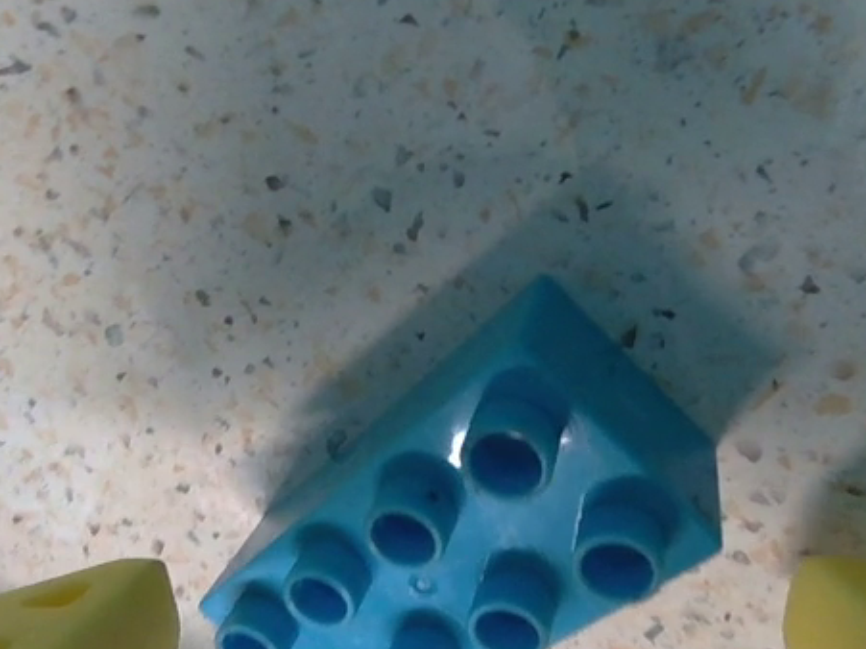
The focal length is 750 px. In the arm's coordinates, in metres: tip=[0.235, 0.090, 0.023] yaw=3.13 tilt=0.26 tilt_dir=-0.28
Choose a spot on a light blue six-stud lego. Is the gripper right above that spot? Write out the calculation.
Light blue six-stud lego: at (475, 542)
Spot straight below the gripper: (478, 595)
Error right in the picture ≈ 0.001 m
Error up in the picture ≈ 0.011 m
Picture right, in the arm's axes = (cos(yaw), sin(yaw)) = (cos(3.13), sin(3.13)) = (-1.000, 0.012)
Picture up, in the arm's axes = (-sin(yaw), cos(yaw)) = (-0.012, -1.000)
Move = error right · picture right + error up · picture up = 0.001 · (-1.000, 0.012) + 0.011 · (-0.012, -1.000) = (-0.001, -0.011) m
New position = tip + move = (0.235, 0.090) + (-0.001, -0.011) = (0.234, 0.079) m
Length of the move = √((-0.001)² + (-0.011)²) = 0.011 m
Lined up (within 0.02 m)? 0.011 < 0.02, so yes
